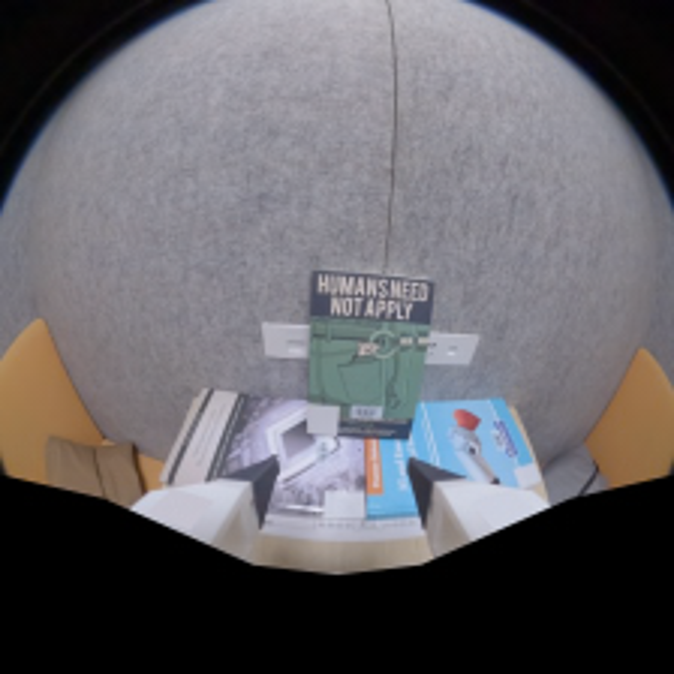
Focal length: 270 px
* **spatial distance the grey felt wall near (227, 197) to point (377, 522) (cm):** 40.7
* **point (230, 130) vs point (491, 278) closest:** point (230, 130)
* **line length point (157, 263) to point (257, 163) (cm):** 18.9
